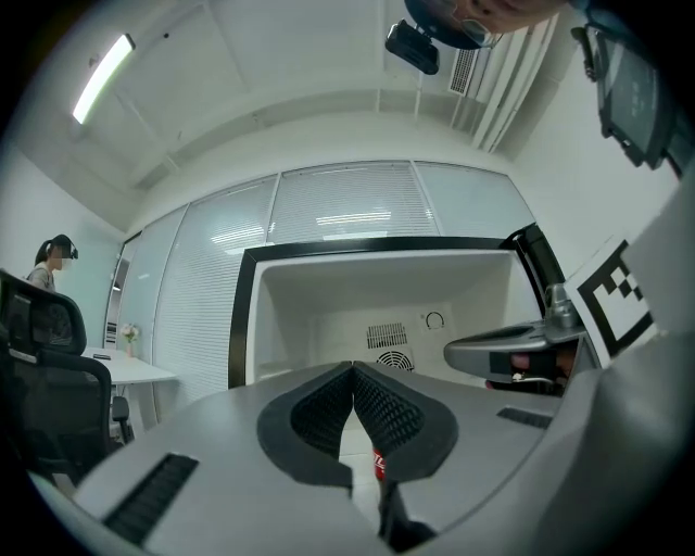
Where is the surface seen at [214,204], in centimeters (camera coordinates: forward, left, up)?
(112.6, 118.2, 66.9)

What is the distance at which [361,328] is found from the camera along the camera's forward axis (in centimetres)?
34.9

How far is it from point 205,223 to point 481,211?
7.038ft

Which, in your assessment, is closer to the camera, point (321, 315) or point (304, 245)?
point (304, 245)

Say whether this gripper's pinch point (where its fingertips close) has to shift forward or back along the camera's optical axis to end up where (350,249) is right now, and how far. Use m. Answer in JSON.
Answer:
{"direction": "forward", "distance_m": 0.073}

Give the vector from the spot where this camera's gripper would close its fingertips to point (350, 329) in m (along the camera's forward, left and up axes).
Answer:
(0.237, 0.005, -0.053)

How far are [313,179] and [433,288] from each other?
120.0 cm

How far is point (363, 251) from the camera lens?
182 millimetres

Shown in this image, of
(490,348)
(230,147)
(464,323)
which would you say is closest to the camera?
(490,348)

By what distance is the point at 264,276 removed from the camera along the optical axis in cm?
17.3

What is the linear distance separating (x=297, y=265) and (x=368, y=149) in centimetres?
149.3

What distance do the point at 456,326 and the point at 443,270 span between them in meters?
0.206

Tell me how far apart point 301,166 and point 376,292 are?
1.356 m

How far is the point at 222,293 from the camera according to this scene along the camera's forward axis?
33.97 inches

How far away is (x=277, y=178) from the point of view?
112.9 centimetres

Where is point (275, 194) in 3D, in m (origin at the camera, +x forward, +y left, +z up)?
(1.072, 0.545, 0.635)

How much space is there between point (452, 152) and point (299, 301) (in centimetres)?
181.8

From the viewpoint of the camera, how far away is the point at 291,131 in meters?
1.368

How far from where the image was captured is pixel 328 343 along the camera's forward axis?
33.5cm

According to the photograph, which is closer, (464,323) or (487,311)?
(487,311)

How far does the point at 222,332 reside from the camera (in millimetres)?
792

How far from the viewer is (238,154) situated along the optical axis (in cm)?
133.1

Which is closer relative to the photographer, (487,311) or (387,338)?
(487,311)

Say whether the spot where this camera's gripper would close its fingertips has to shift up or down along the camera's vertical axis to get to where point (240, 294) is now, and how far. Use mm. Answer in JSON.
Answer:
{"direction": "up", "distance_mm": 38}

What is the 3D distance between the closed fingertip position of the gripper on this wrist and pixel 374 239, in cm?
13.1

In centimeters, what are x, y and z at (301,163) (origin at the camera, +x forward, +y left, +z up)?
(115.8, 39.4, 97.1)

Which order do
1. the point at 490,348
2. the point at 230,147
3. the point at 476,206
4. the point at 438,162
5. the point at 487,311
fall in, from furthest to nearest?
the point at 230,147 → the point at 438,162 → the point at 476,206 → the point at 487,311 → the point at 490,348
